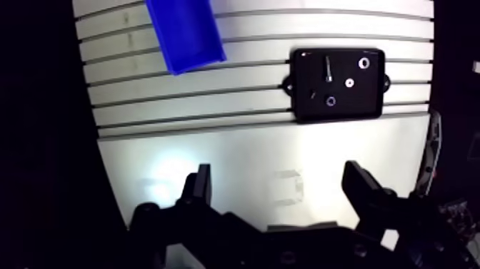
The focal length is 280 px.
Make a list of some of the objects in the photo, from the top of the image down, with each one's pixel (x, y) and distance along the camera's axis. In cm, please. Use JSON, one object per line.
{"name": "blue plastic bin", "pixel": [186, 31], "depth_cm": 49.6}
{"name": "silver washer", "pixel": [363, 63], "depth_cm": 50.5}
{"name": "metal bolt", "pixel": [330, 101], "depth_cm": 53.7}

